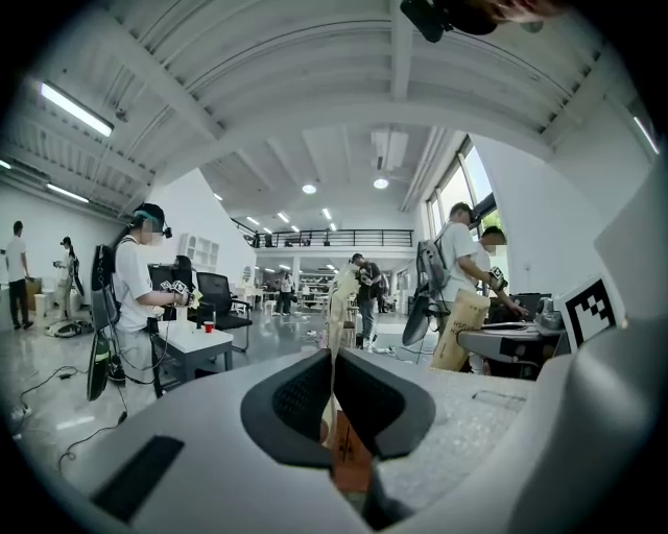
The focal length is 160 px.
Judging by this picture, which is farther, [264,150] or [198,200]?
[264,150]

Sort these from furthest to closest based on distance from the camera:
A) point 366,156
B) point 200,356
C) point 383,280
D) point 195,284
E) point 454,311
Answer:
point 366,156 → point 383,280 → point 195,284 → point 200,356 → point 454,311

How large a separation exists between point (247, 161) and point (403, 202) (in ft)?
21.641

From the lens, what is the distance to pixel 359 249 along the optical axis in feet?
21.061

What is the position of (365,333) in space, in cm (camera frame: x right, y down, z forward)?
(55.6, 106.6, 246.6)

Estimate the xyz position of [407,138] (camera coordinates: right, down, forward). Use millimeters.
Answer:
(2154, -3733, 3501)

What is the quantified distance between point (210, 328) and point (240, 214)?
28.486ft

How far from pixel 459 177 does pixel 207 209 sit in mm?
6695

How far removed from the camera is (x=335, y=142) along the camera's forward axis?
4666 mm

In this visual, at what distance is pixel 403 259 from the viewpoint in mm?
6193

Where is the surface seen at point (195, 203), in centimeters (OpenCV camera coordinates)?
(-329.4, -157.1, 296.8)

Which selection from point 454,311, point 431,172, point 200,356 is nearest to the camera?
point 454,311

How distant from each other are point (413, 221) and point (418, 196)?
114.3cm

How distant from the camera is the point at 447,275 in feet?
3.326

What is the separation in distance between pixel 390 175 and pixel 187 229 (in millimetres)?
6566

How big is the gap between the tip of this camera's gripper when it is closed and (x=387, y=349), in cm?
242.0

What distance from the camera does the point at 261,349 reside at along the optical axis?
1935 mm

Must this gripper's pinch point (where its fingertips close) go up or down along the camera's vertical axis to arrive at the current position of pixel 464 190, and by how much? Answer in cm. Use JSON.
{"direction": "up", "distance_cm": 202.0}

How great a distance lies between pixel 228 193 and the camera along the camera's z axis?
679.6 cm

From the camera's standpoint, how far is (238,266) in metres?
4.667

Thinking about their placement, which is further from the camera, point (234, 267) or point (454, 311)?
point (234, 267)

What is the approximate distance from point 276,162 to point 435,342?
25.808 feet

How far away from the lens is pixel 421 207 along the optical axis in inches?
209.59

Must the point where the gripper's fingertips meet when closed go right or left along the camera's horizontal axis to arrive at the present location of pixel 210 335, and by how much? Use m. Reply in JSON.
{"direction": "left", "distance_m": 0.920}

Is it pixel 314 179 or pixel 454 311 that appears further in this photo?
pixel 314 179

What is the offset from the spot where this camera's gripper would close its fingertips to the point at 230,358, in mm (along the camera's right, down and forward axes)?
(-766, 616, 856)

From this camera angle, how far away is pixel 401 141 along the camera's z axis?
3.632 m
